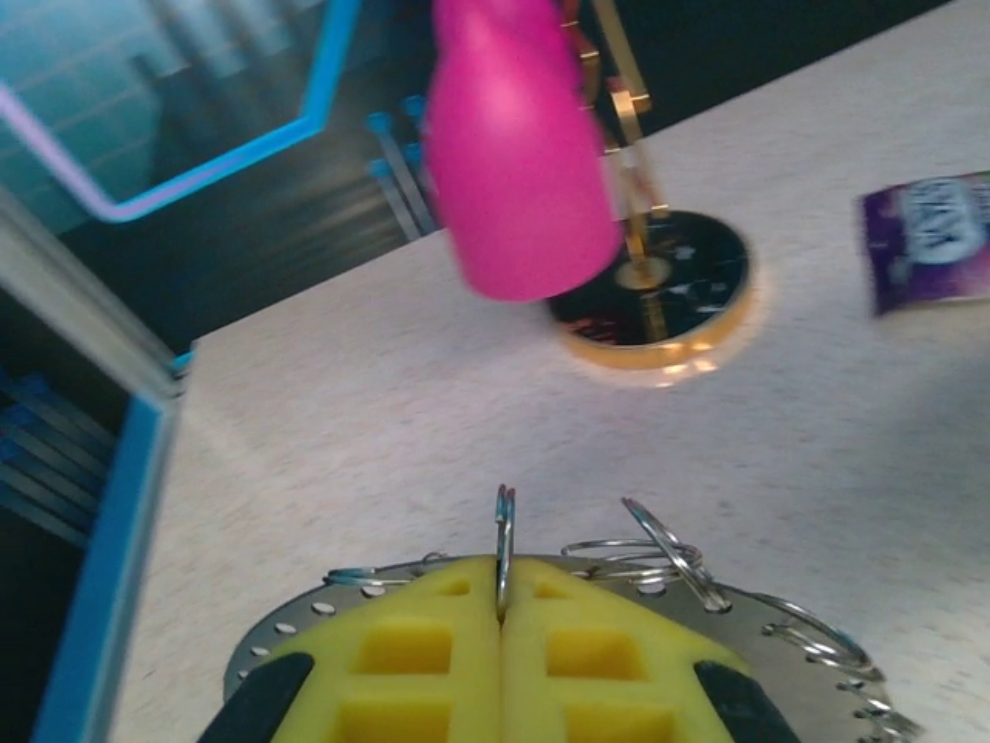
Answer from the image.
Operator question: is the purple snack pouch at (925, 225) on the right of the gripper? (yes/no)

Yes

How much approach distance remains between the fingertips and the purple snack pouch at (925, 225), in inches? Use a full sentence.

The remaining forward travel before the fingers are even with the purple snack pouch at (925, 225) is 12.5 inches.

